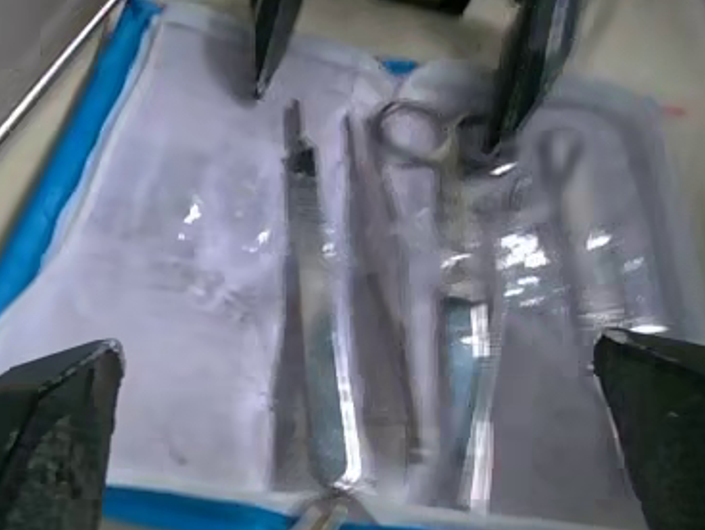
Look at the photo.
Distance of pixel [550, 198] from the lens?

About 208mm

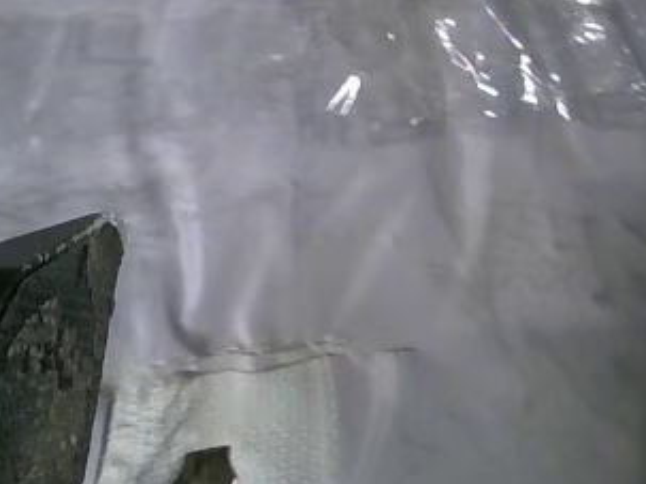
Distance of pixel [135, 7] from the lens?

About 139mm

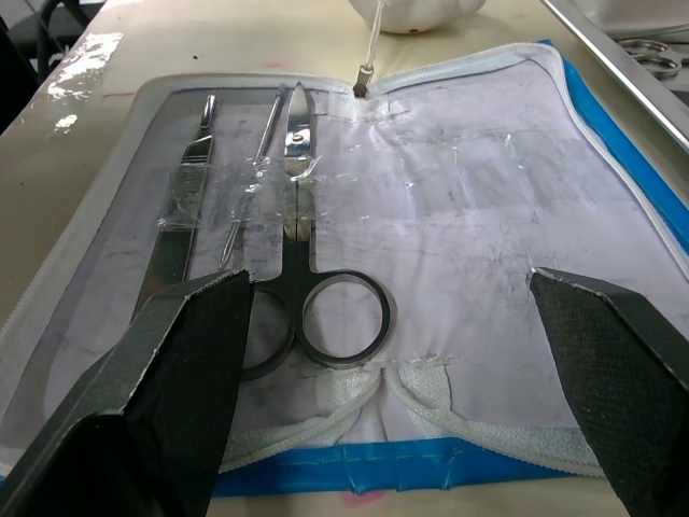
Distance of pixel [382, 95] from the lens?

About 167mm

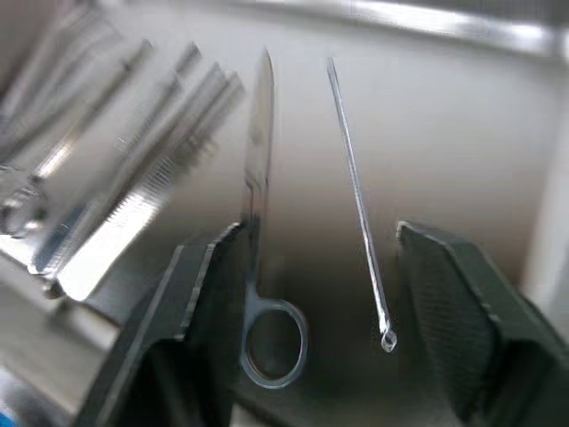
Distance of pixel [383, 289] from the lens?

About 92mm

